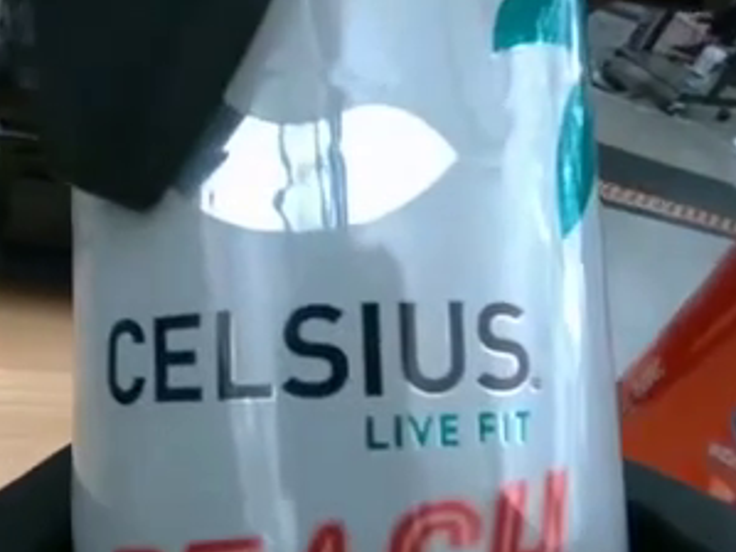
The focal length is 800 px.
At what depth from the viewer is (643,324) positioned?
8.166ft

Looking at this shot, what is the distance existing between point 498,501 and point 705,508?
2.6 centimetres

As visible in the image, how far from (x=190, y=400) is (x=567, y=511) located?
34 millimetres

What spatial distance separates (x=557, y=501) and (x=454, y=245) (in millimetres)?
24

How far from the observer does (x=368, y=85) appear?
7.1cm

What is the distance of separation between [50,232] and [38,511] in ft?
1.352

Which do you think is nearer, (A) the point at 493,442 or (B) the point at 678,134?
(A) the point at 493,442

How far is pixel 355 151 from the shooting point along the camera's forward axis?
69 millimetres

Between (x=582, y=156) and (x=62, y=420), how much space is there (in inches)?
6.70

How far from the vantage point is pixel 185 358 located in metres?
0.067

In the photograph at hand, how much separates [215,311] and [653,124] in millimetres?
4281

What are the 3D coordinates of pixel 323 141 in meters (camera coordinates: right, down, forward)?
(-0.004, -0.011, 0.069)

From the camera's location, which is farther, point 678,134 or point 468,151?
point 678,134

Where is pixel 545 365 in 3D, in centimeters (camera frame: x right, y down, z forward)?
(1.5, 0.8, 7.3)

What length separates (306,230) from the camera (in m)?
0.068

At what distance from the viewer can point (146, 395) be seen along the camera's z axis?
68mm

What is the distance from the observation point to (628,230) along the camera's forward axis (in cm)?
298.4

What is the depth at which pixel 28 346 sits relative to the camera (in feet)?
1.327

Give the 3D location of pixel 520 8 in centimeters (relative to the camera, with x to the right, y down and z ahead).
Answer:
(1.4, -2.5, 7.7)

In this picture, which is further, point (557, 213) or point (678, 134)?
point (678, 134)

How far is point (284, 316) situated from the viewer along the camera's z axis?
0.217 ft
